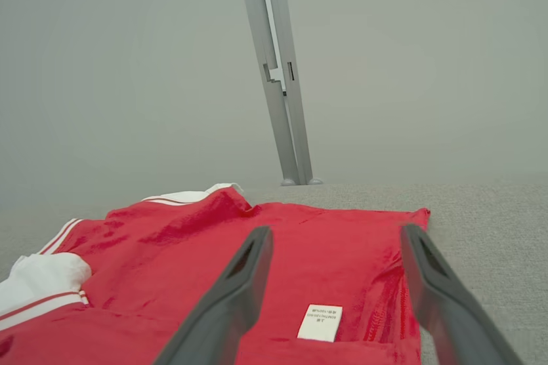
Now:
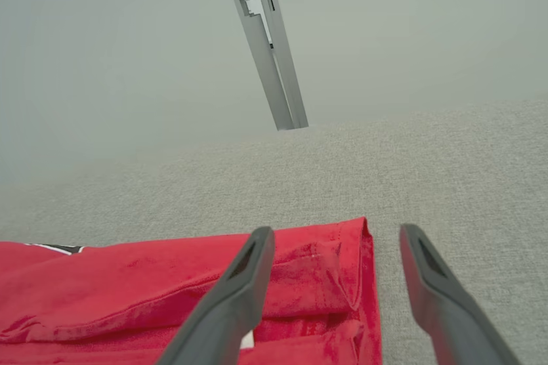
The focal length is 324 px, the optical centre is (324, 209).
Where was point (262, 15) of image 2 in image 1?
[282, 83]
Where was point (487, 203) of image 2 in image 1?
[471, 267]
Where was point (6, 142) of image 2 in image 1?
[22, 168]
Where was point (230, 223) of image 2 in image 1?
hidden
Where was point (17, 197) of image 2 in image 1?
[49, 226]
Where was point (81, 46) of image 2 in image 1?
[114, 91]
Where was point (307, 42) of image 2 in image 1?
[319, 108]
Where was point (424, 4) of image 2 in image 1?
[421, 88]
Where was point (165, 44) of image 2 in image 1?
[192, 98]
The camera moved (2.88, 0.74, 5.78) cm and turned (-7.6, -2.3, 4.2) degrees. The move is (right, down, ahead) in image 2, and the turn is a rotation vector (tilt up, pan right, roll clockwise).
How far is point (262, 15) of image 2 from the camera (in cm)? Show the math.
In image 1: (282, 83)
Lens distortion: small
With the camera's turn undone = (282, 83) rotated by (7.6, 2.3, -4.2) degrees = (282, 35)
Disparity in x = 282 - 262 = 20 px
Pixels from centre = 282 - 324 = -42 px
Depth = (focal length * move right - pixels from centre * move ahead) / disparity = (324 * 2.88 - (-42) * 5.78) / 20 = (933.12 - (-242.76)) / 20 = 1175.88 / 20 = 58.8 cm
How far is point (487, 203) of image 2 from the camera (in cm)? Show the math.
In image 1: (471, 267)
Lens distortion: small
With the camera's turn undone = (471, 267) rotated by (7.6, 2.3, -4.2) degrees = (487, 213)
Disparity in y = 213 - 203 = 10 px
Pixels from centre = 213 - 209 = 4 px
Depth = (focal length * move down - pixels from centre * move ahead) / disparity = (324 * 0.74 - 4 * 5.78) / 10 = (239.76 - 23.12) / 10 = 216.64 / 10 = 21.7 cm
